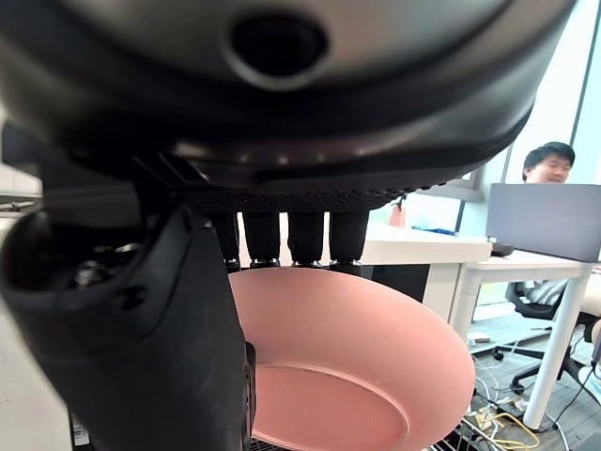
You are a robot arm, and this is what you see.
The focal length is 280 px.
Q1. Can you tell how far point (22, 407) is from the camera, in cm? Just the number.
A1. 34.7

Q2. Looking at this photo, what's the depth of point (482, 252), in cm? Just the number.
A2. 63.5

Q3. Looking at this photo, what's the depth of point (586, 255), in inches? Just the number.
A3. 39.4

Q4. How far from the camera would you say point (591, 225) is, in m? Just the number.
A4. 0.984

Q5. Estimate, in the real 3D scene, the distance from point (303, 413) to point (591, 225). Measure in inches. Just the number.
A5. 52.6

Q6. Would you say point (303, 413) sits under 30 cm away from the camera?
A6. yes

